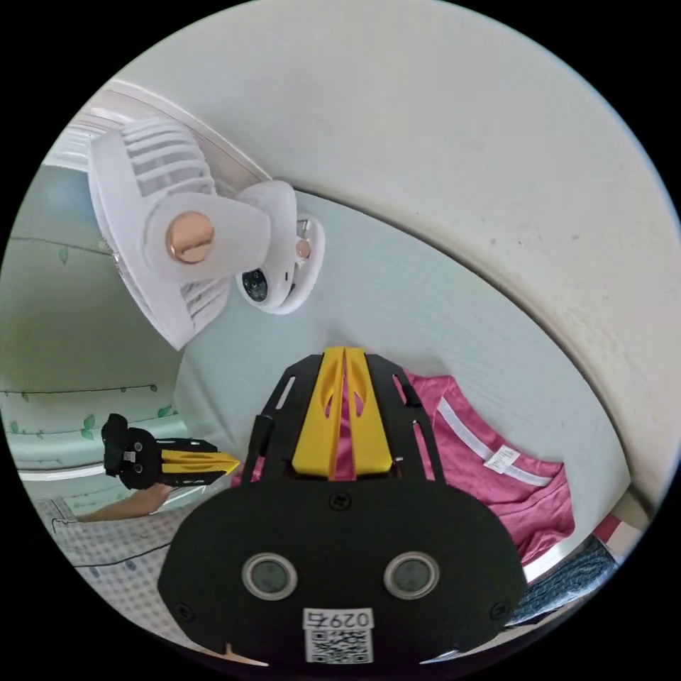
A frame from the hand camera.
The depth of pixel (274, 487) is 1.8 inches.
Pixel (263, 438) is at a depth of 2.6 inches.
Seen from the camera, pixel (437, 496) lies at a depth of 1.7 inches.
Pixel (376, 441) sits 2.6 inches from the camera.
Out of pixel (386, 447) and pixel (313, 511), the one further from the camera is pixel (386, 447).
Pixel (286, 504) is at a depth of 1.7 inches.
